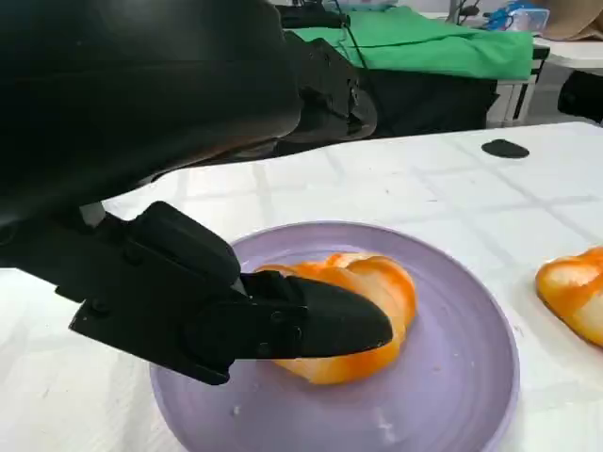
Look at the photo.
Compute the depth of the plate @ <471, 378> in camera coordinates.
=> 20.1 cm or so.
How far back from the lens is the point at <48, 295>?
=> It's about 27.6 cm away.
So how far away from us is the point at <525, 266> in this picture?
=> It's roughly 29.3 cm from the lens.
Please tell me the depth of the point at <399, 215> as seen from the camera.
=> Estimated at 36.4 cm.
